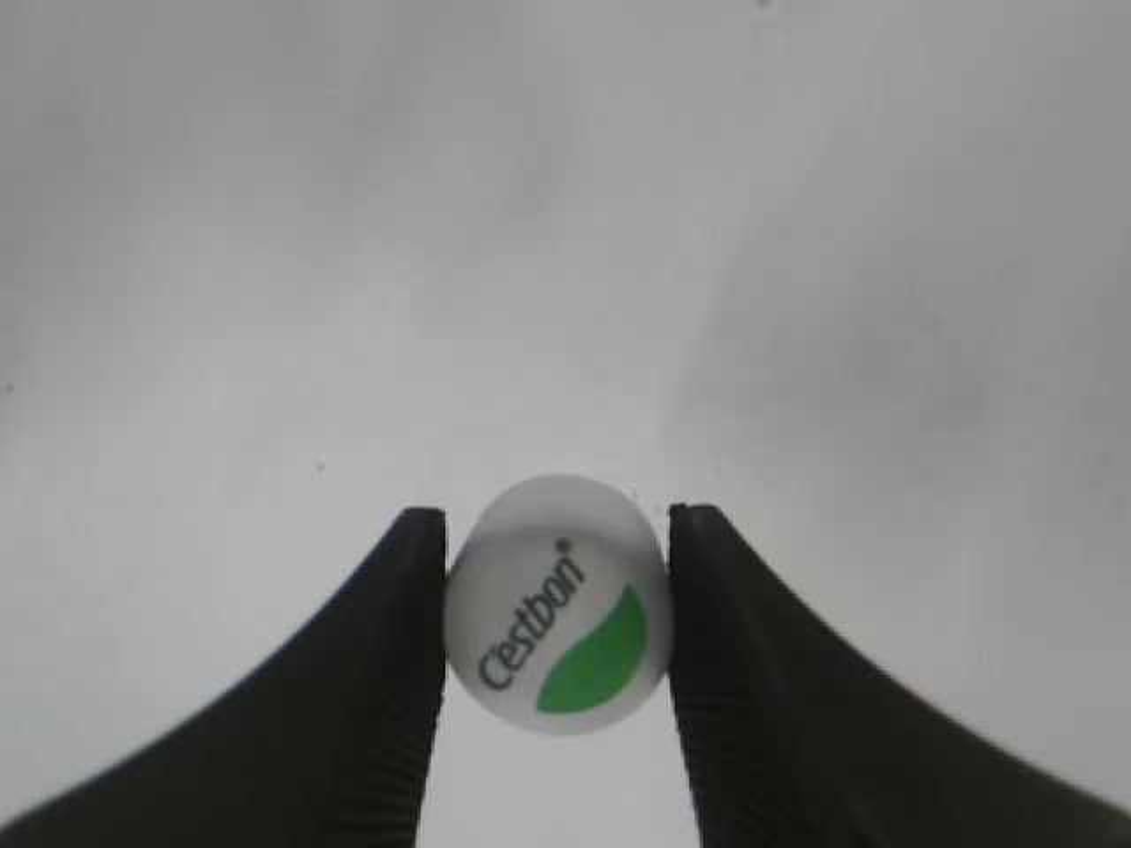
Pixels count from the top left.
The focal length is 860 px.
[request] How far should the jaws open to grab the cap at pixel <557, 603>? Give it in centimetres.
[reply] 2.8cm wide.
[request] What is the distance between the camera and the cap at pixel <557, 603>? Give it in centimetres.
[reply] About 10.6cm from the camera.
